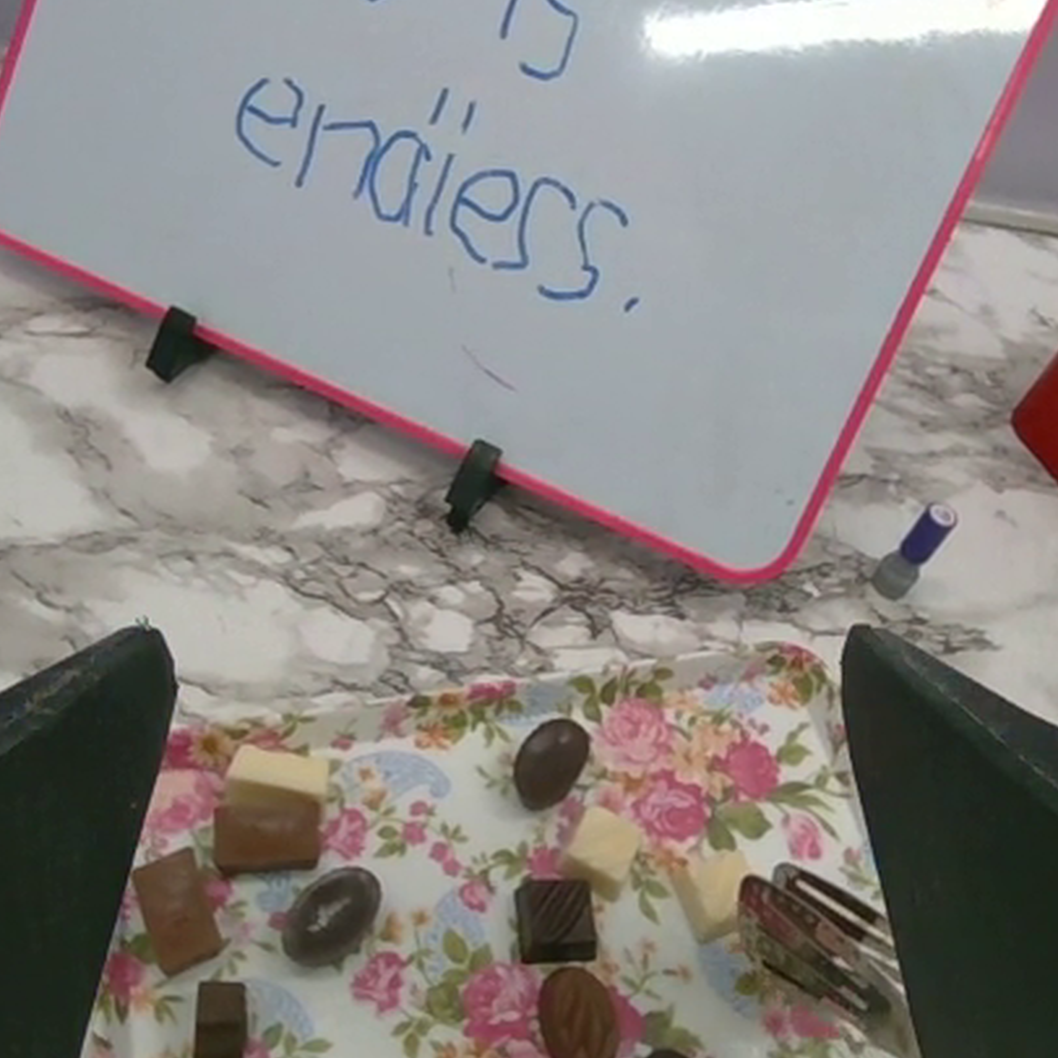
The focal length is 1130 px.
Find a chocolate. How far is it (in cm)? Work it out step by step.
Location: (337, 910)
Edge pixels: (291, 958), (372, 877)
Apparent size = sqrt((372 - 291)^2 + (958 - 877)^2) = 115 px
Real size: about 3.6 cm
Depth = focal length * real size / apparent size = 1130 * 3.6 / 115 = 35.4 cm
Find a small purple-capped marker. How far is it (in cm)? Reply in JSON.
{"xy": [895, 571], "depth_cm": 52.0}
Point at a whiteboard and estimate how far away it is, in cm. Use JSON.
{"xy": [527, 136], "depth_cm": 47.7}
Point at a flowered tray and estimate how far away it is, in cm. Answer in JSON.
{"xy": [389, 1035], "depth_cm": 36.9}
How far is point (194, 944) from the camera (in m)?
0.364
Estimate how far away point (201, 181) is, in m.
0.505
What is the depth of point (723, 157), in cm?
46.2
